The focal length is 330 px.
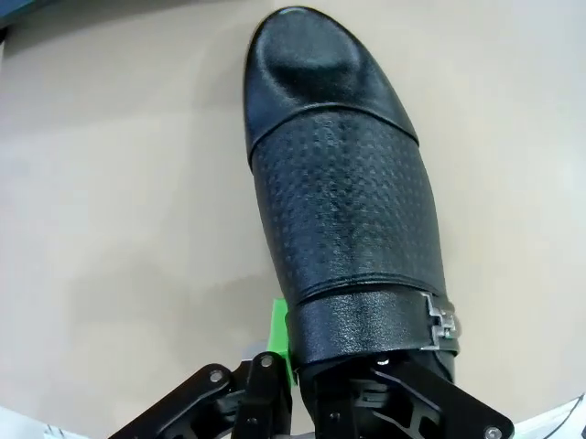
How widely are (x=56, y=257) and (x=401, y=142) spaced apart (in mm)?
229

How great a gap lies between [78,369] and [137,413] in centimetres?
6.0

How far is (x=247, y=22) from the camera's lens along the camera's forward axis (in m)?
0.17

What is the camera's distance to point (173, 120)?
0.18 m

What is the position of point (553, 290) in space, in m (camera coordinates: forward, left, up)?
(0.202, -0.203, -0.052)

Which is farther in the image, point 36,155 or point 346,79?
point 36,155

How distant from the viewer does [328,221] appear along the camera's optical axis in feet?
0.38

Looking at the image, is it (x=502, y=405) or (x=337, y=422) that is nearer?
(x=337, y=422)

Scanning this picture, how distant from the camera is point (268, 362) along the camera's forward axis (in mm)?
103

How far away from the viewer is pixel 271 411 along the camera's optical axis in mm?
83

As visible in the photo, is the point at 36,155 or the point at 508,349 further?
the point at 508,349

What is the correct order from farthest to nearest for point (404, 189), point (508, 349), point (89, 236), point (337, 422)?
point (508, 349), point (89, 236), point (404, 189), point (337, 422)

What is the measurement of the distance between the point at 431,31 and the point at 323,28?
0.08 meters

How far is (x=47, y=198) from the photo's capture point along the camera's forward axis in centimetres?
18.4

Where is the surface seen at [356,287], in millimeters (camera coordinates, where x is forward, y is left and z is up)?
(105, -20, -20)

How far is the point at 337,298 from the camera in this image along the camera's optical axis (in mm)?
105

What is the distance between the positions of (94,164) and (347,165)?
15.9 centimetres

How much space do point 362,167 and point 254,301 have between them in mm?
116

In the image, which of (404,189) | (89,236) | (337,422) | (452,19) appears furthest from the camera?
(89,236)

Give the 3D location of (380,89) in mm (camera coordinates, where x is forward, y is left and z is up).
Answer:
(129, -36, 57)

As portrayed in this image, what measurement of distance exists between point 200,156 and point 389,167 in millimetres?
109

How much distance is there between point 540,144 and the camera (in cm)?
18.1

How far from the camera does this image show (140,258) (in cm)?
19.2
